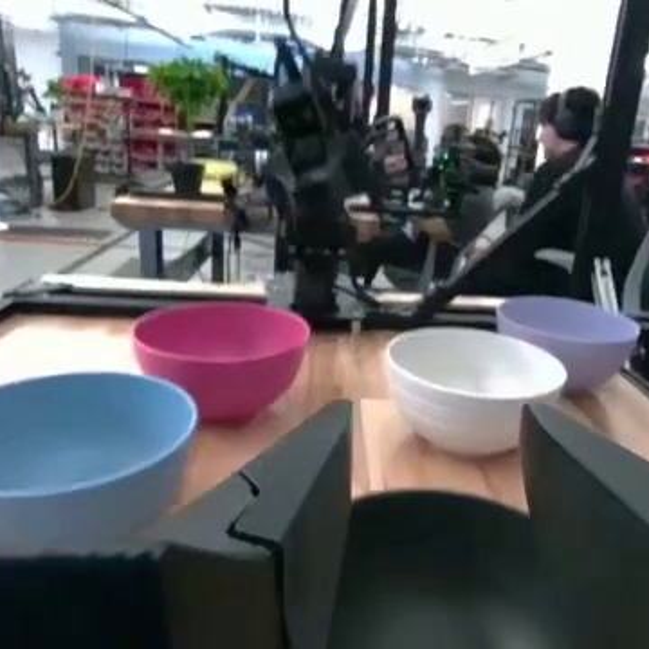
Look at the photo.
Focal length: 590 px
With sorted(objs, key=lambda o: o.x), would the blue bowl at column 51, row 458 appear after or before a detection at the image's centre column? Format: JSON
Answer: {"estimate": "before"}
After the wrist spins the camera 360 degrees about its viewing axis, where does the blue bowl at column 51, row 458 appear, left or right? Format: JSON
Answer: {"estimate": "left"}
If the camera pans steadily, which direction, left or right, makes the black round bowl at column 444, row 588 drop out of view soonest? Format: JSON
Answer: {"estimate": "left"}
